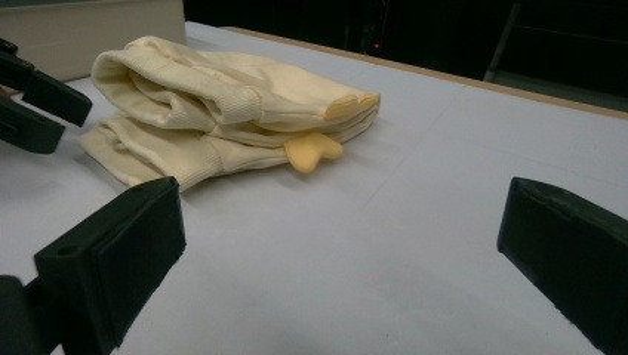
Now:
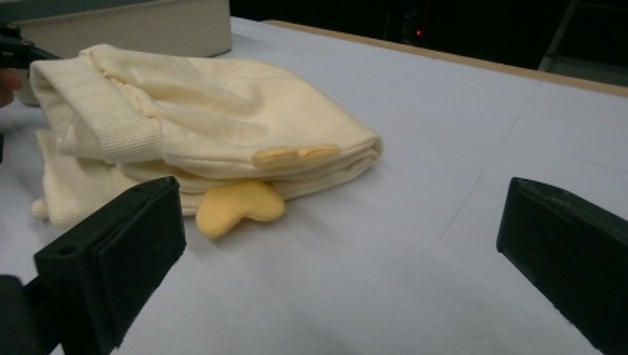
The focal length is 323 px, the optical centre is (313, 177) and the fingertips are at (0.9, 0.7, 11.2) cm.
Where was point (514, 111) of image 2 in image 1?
[440, 109]
